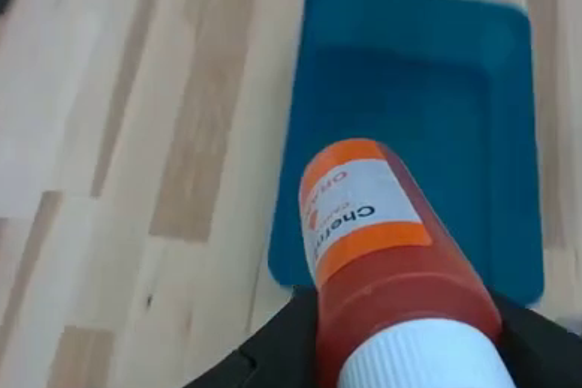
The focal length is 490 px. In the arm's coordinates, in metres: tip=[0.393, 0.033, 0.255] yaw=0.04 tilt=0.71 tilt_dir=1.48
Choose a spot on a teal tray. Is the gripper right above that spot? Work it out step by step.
Teal tray: pixel (419, 114)
Spot straight below the gripper: (400, 303)
Offset right in the picture ≈ 0.077 m
Offset up in the picture ≈ 0.218 m
Picture right, in the arm's axes = (cos(yaw), sin(yaw)) = (cos(0.04), sin(0.04)) = (0.999, 0.040)
Picture up, in the arm's axes = (-sin(yaw), cos(yaw)) = (-0.040, 0.999)
Move = offset right × picture right + offset up × picture up = 0.077 × (0.999, 0.040) + 0.218 × (-0.040, 0.999) = (0.068, 0.221) m
Goal = tip + move = (0.393, 0.033) + (0.068, 0.221) = (0.461, 0.254) m
Length of the move = √(0.068² + 0.221²) = 0.231 m
Lined up (within 0.02 m)? 0.231 ≥ 0.02, so no
